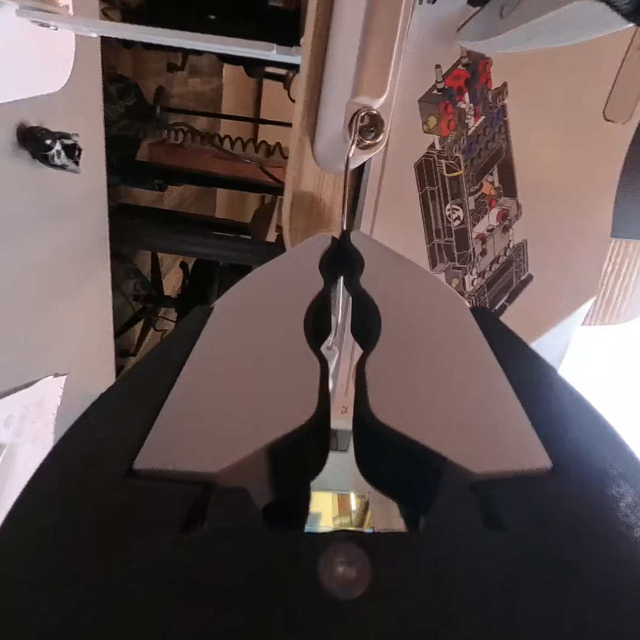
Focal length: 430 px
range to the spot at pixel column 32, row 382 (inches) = 10.9
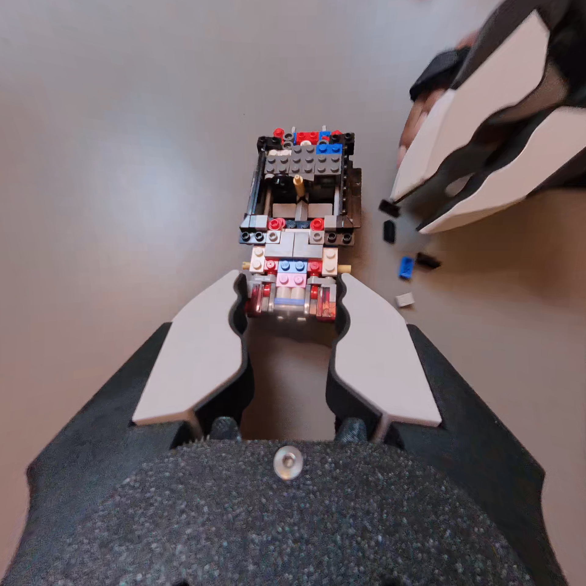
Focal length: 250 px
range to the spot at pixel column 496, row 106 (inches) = 4.9
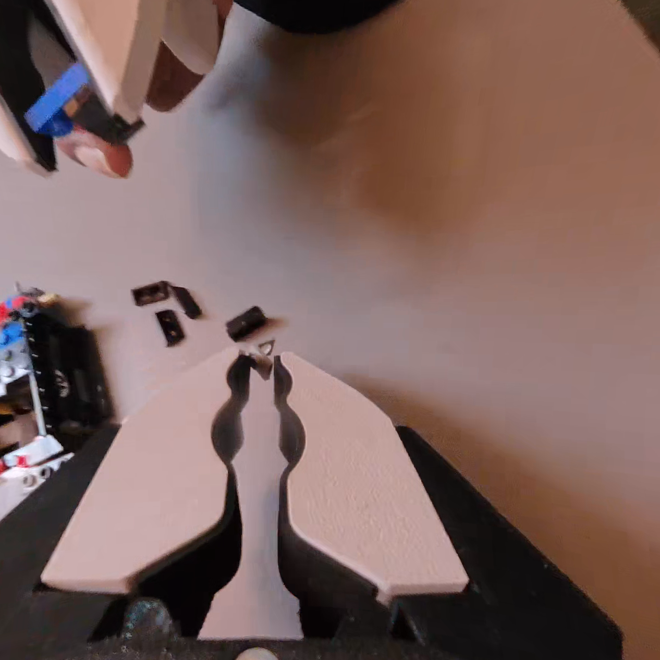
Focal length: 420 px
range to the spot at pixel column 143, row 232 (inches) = 8.0
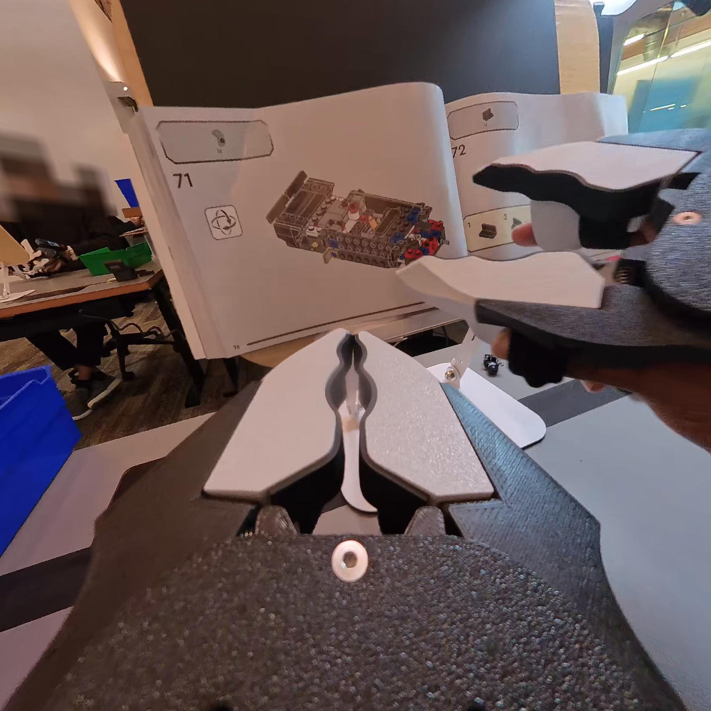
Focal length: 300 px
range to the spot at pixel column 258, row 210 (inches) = 6.7
